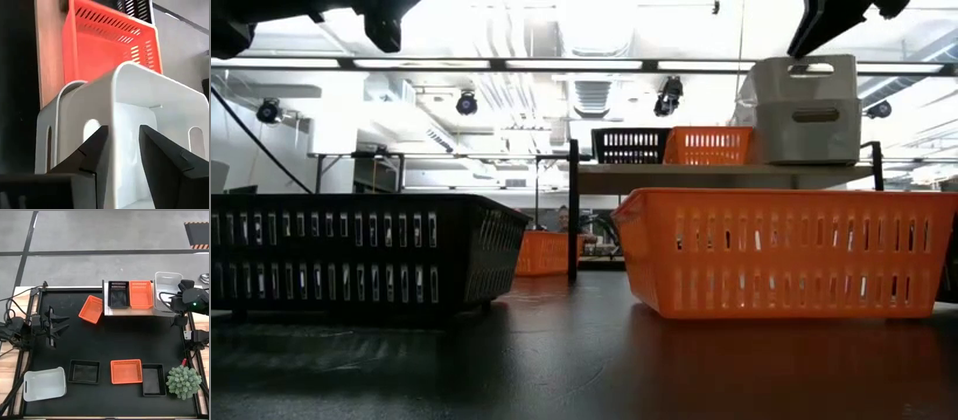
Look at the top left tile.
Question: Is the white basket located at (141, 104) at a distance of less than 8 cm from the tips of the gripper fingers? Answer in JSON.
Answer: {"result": false}

